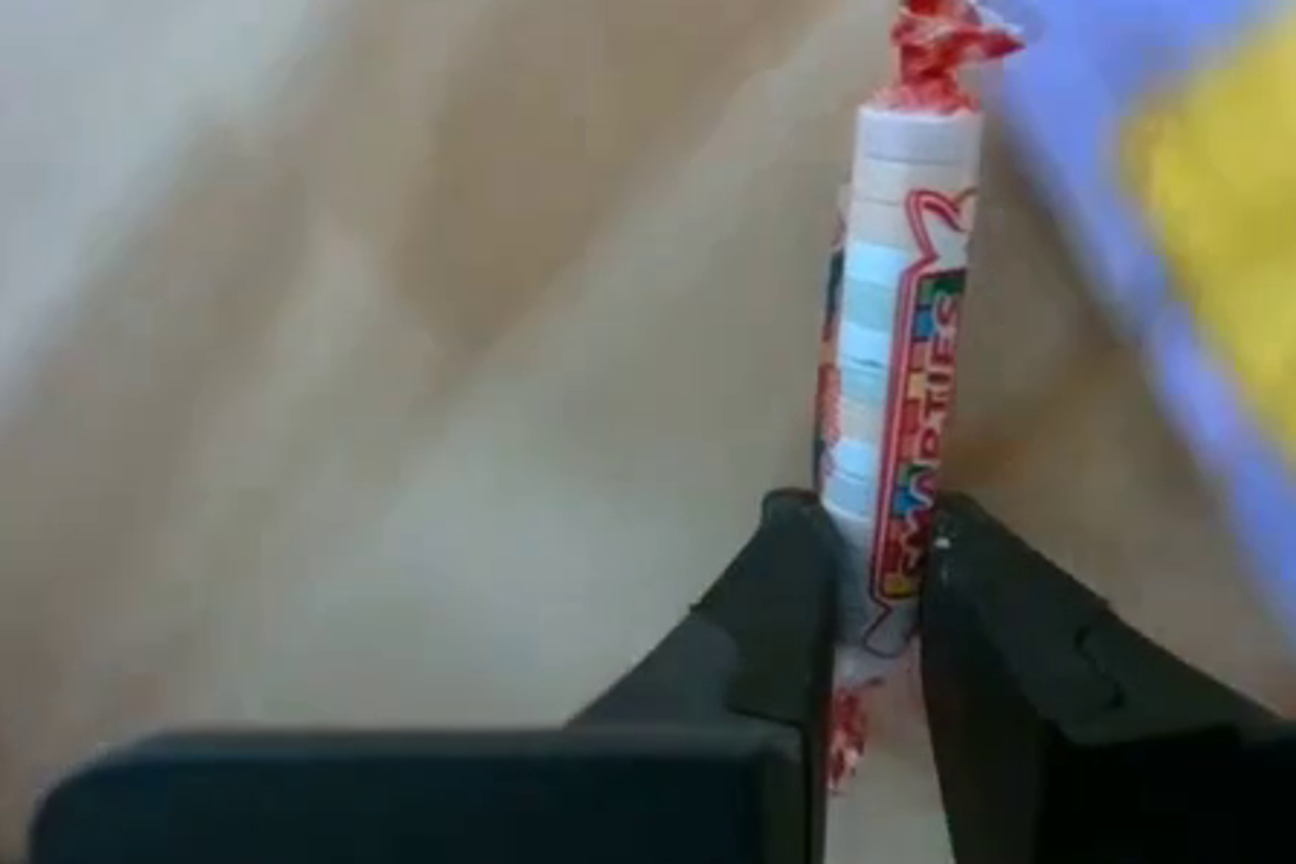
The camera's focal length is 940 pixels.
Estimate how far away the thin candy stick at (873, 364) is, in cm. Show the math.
True size ≈ 1.3 cm
Edge pixels: (821, 355), (955, 379)
Size in pixels = sqrt((955 - 821)^2 + (379 - 355)^2) = 136 px
Distance from the camera = focal length * true size / size in pixels = 940 * 1.3 / 136 = 9.0 cm
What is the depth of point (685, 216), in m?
0.104
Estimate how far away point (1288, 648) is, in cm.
11.1
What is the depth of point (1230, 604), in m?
0.111
